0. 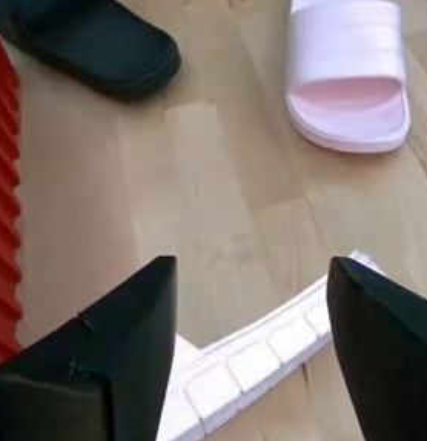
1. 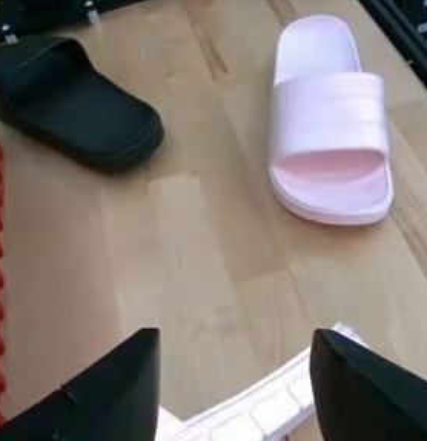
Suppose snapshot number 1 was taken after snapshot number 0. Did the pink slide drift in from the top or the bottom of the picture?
the top

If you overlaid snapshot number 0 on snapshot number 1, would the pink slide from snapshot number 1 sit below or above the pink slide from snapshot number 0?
below

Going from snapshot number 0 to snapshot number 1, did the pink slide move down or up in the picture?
down

